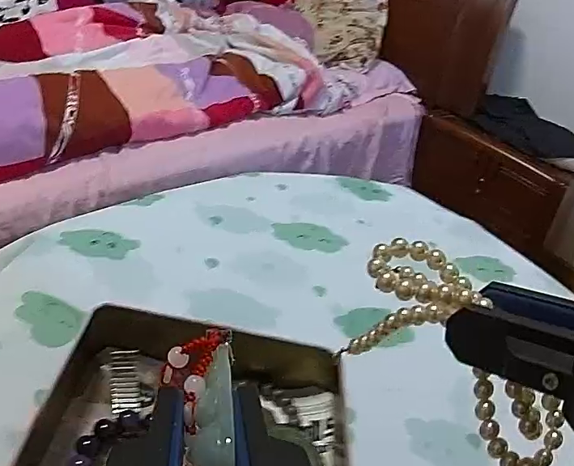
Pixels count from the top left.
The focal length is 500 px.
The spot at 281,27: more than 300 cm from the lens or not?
no
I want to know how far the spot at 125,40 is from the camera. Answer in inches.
45.8 in
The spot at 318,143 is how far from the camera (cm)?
123.7 cm
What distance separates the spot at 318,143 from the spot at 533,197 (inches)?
27.1 in
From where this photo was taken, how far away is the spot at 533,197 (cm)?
137.6 cm
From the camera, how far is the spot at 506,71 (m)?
1.673 m
